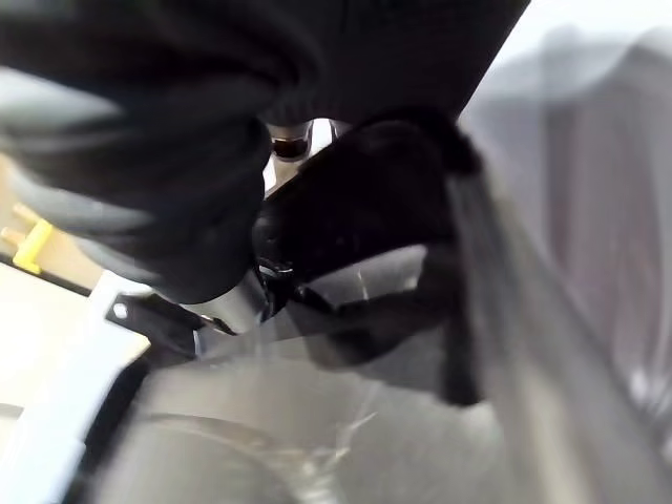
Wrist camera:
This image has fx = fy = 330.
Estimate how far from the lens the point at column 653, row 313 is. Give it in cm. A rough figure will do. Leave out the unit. 16
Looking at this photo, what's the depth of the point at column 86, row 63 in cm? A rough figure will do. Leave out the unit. 4
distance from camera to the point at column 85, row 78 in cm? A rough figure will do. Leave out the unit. 4
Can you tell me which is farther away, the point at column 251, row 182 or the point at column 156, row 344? point at column 156, row 344
